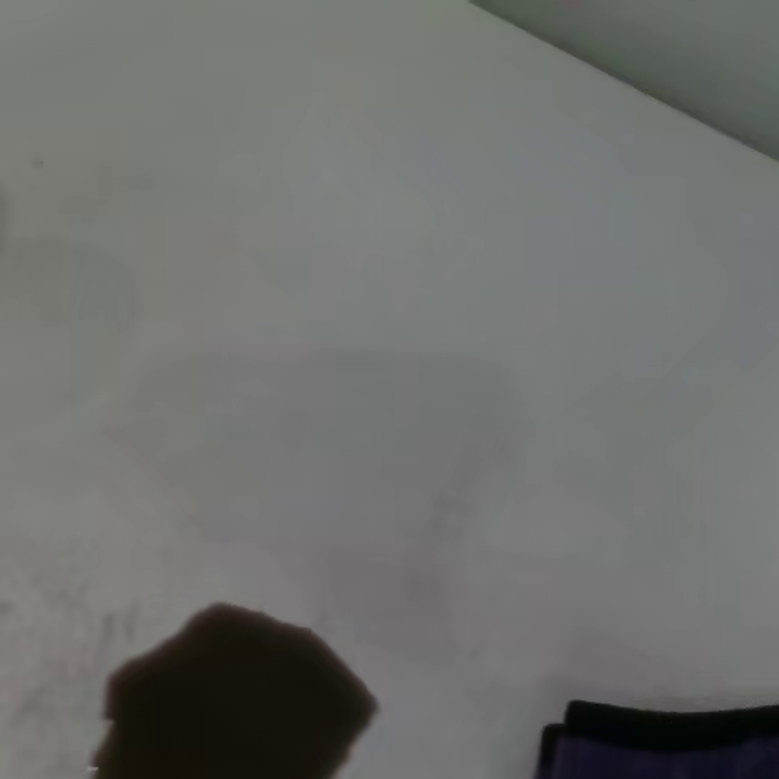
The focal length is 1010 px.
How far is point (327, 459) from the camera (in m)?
0.35
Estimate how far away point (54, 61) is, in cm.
42.4
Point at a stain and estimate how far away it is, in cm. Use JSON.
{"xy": [232, 707], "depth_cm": 30.6}
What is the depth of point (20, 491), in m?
0.32
